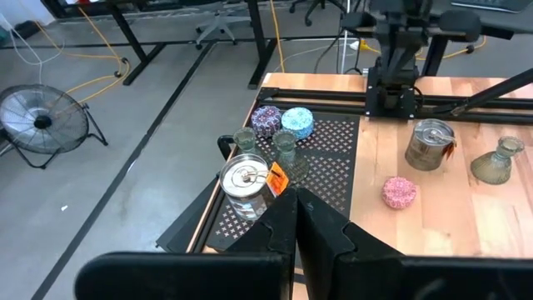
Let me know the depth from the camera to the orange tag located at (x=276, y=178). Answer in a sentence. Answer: The camera is 40.8 centimetres from the orange tag located at (x=276, y=178).
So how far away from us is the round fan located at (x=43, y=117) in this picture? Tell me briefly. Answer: I'd estimate 191.3 centimetres.
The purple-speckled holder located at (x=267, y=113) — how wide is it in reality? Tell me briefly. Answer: It measures about 5.7 centimetres.
